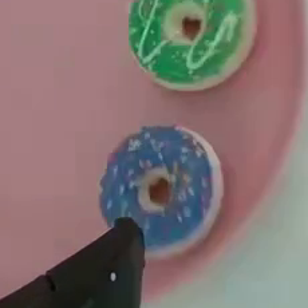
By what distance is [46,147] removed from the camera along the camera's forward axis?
19.5cm

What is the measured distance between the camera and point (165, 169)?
163 millimetres

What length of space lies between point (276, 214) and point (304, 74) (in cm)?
5.9

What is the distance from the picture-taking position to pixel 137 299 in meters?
0.10

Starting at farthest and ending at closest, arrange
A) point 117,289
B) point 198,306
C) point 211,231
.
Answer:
1. point 198,306
2. point 211,231
3. point 117,289

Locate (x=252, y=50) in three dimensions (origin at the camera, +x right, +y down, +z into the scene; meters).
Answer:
(0.037, -0.038, 0.158)

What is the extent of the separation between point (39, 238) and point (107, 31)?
0.09m

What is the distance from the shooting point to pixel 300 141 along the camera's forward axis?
0.17 m

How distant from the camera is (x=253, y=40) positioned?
158 millimetres

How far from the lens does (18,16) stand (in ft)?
0.64

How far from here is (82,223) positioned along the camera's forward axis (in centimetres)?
18.4

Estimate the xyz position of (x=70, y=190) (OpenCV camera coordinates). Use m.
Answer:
(-0.035, 0.016, 0.189)

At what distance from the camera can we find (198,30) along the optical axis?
6.53 inches

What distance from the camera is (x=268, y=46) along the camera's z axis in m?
0.15

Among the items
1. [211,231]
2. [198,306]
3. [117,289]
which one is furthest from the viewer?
[198,306]

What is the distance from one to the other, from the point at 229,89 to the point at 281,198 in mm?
49

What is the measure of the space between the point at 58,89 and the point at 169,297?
102 millimetres

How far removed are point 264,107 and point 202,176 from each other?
0.108 feet

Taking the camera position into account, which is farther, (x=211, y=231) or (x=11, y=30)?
(x=11, y=30)

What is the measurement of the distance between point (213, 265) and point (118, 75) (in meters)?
0.09

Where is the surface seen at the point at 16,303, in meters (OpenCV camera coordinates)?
(-0.020, 0.022, 0.067)

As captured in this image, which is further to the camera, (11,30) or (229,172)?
(11,30)

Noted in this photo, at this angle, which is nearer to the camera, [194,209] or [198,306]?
[194,209]
